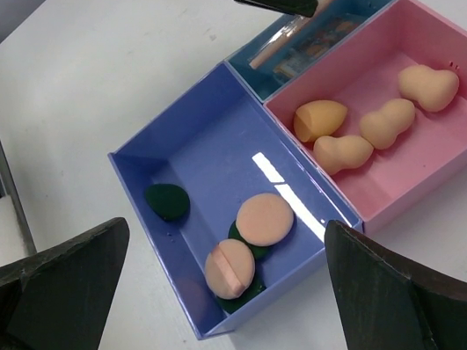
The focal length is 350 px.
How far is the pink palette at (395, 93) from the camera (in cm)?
32.1
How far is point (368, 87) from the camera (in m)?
0.373
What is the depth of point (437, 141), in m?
0.331
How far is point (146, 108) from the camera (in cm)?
48.9
